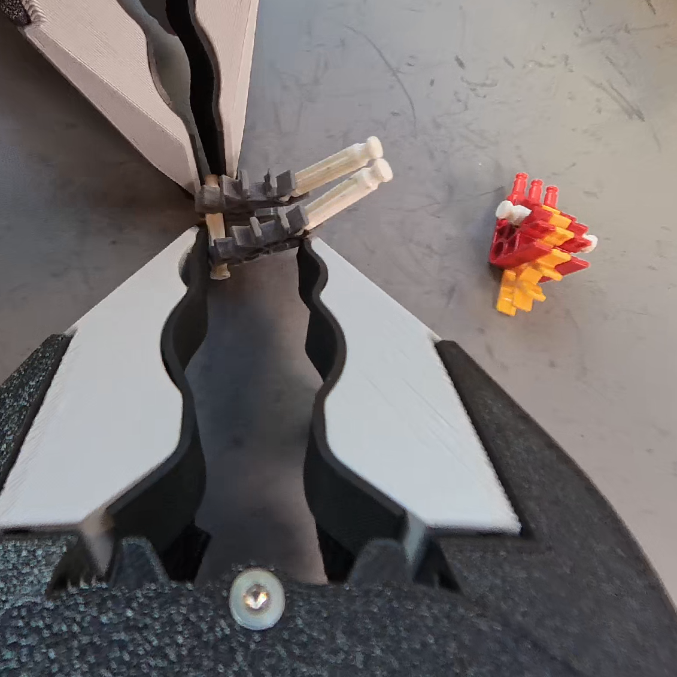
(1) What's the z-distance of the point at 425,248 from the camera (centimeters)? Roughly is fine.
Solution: 17 centimeters
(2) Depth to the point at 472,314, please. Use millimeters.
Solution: 174 millimeters
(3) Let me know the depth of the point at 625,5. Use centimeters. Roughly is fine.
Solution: 22 centimeters
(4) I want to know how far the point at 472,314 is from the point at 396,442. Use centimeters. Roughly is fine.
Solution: 10 centimeters
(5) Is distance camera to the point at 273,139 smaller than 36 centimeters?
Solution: yep
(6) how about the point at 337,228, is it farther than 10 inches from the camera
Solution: nope
